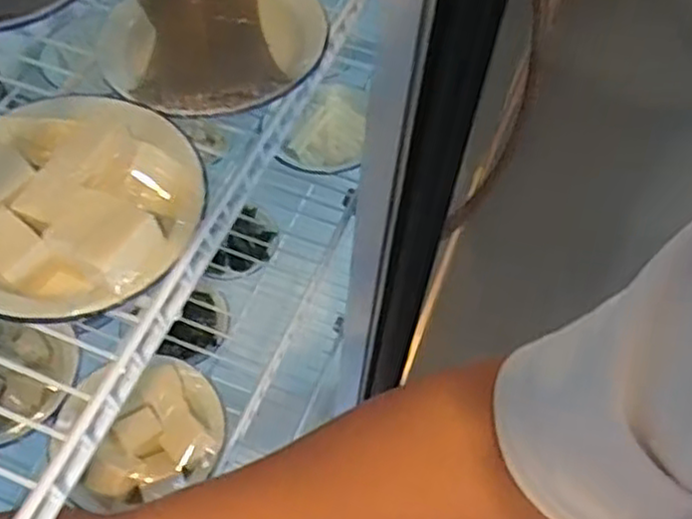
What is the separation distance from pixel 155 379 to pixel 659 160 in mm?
769

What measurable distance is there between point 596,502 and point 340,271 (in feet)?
1.560

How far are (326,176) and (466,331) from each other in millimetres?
599

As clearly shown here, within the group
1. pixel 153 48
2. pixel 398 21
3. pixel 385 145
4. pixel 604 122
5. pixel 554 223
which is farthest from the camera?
pixel 554 223

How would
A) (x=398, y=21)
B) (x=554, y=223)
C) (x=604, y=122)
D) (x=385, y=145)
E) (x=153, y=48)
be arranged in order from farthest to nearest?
(x=554, y=223) > (x=604, y=122) > (x=385, y=145) > (x=398, y=21) > (x=153, y=48)

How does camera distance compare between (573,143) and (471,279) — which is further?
(471,279)

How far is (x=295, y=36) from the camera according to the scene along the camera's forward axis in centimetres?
42.6

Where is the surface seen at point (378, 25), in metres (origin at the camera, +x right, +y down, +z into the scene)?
(0.024, -0.172, 0.530)

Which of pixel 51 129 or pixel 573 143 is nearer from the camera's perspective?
pixel 51 129

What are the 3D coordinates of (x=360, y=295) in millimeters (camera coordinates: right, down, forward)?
(17, 39, 798)

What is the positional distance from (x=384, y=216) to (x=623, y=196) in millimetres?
522

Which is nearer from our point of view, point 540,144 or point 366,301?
point 366,301

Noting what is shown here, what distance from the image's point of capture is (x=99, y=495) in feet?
1.751

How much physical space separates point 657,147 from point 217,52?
76.3 centimetres

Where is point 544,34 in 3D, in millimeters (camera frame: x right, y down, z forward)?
(212, -241, 773)

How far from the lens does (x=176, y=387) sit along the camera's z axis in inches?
22.77

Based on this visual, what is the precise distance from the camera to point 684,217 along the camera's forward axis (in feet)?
3.650

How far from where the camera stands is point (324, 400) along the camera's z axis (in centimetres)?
102.5

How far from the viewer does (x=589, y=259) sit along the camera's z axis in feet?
3.808

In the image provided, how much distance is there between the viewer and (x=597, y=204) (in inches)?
42.59

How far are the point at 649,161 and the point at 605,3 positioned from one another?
0.321 m

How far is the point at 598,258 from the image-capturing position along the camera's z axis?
116.0 cm

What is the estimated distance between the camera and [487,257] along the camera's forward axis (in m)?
1.144
